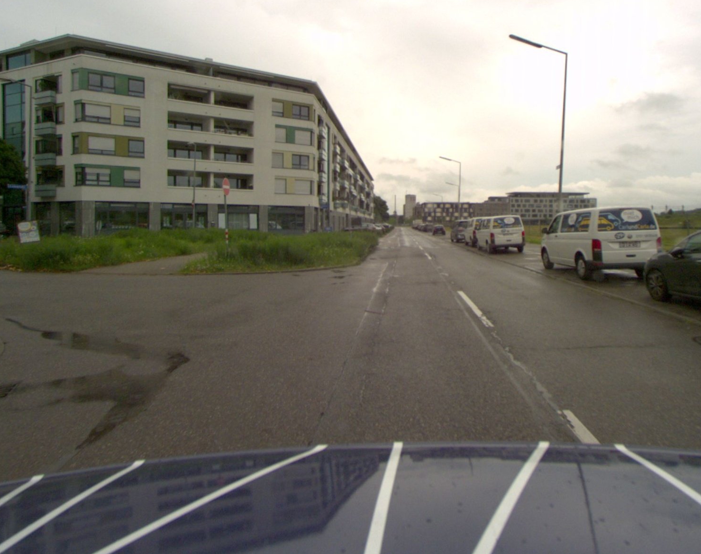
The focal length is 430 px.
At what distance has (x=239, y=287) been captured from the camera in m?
11.9

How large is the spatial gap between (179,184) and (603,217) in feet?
134

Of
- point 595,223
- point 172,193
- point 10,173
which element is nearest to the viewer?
point 595,223

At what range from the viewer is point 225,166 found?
4476 cm

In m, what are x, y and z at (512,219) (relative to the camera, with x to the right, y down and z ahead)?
(8.47, -2.93, 21.31)

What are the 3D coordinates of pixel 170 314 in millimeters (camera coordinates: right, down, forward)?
(-3294, 657, 8673)

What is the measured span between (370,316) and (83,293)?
287 inches

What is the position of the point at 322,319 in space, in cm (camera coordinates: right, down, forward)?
(-43, 72, 784)

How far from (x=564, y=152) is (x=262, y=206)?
3574cm

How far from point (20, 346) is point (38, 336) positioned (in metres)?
0.54

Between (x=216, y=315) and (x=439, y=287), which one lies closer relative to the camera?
(x=216, y=315)

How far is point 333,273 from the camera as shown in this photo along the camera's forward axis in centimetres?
1555

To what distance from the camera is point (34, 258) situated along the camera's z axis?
14.8 m

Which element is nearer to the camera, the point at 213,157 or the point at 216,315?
the point at 216,315

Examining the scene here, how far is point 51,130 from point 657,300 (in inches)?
1890

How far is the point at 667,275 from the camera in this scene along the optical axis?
750cm

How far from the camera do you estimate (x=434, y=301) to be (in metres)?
9.04

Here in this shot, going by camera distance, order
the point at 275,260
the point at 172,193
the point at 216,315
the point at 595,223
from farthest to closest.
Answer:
the point at 172,193 > the point at 275,260 > the point at 595,223 > the point at 216,315

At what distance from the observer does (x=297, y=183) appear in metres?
48.5

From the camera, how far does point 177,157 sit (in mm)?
45474

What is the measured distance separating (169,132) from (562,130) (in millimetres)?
37552

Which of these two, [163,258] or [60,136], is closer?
[163,258]

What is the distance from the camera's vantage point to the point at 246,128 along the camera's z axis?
47.8m
